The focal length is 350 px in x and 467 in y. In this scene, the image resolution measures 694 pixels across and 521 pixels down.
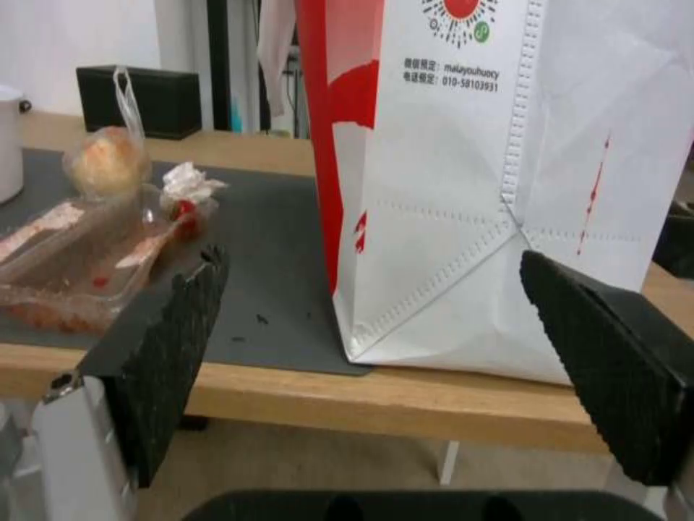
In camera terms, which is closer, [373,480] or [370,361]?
[370,361]

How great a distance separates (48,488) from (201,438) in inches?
49.80

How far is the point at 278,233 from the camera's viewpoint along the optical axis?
432mm

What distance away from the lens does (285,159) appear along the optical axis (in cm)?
72.8

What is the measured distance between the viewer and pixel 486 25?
206 mm

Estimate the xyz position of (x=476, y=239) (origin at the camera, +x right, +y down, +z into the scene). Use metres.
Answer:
(0.086, -0.011, 0.237)

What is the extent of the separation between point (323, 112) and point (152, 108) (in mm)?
620

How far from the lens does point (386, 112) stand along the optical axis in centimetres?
22.5

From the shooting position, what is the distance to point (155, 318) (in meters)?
0.086

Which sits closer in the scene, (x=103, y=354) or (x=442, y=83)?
(x=103, y=354)

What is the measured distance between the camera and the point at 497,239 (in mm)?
238

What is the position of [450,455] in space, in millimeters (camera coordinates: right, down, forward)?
(324, 465, 1119)

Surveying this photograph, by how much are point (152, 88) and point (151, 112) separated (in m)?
0.037

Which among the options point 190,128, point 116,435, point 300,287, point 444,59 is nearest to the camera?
point 116,435

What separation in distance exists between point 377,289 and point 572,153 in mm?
141

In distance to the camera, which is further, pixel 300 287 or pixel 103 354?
pixel 300 287

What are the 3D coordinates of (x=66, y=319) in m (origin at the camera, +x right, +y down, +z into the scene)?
(-0.222, 0.035, 0.274)

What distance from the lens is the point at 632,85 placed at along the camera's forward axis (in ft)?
0.682

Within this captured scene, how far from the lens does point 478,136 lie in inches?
8.70

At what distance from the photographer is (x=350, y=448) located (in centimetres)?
120.4

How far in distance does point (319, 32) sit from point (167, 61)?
30.63 inches

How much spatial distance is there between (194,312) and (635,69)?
0.837 feet

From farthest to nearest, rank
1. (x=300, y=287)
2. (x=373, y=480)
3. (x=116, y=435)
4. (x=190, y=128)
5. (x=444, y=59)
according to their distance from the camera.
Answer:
(x=373, y=480), (x=190, y=128), (x=300, y=287), (x=444, y=59), (x=116, y=435)
